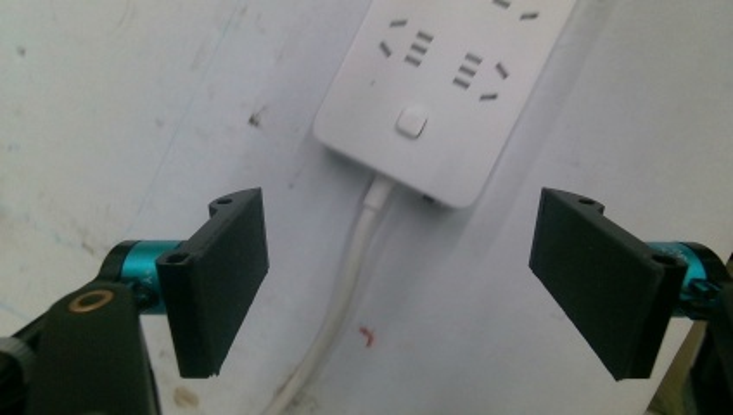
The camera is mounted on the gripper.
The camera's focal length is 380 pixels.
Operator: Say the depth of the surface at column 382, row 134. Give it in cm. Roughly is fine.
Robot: Roughly 18 cm
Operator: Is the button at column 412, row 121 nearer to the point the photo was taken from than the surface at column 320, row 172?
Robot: Yes
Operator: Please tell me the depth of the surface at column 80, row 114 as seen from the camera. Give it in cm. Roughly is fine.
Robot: Roughly 22 cm
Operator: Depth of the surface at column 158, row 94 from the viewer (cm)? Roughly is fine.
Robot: Roughly 22 cm
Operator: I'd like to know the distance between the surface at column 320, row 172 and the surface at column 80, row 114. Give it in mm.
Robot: Roughly 151 mm
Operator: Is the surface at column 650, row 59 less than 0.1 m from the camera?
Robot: No
